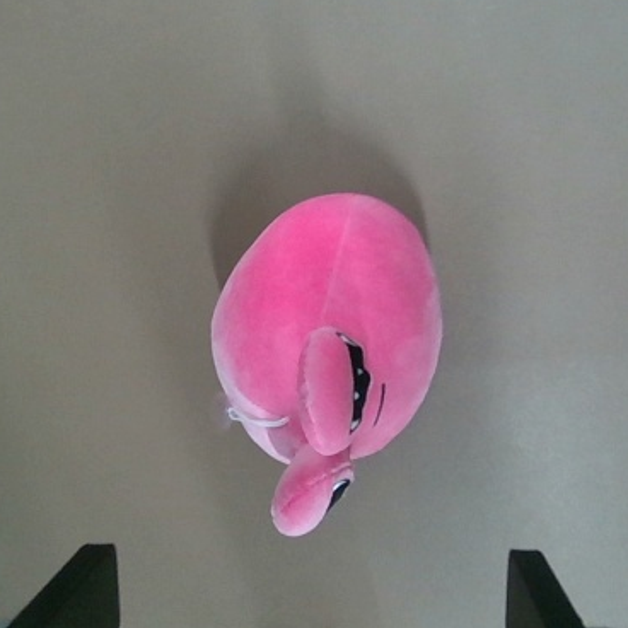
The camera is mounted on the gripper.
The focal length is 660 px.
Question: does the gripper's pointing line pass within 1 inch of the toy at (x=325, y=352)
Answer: nope

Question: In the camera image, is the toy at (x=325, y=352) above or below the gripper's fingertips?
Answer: Above.

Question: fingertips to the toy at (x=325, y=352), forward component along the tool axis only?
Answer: 6.8 inches.

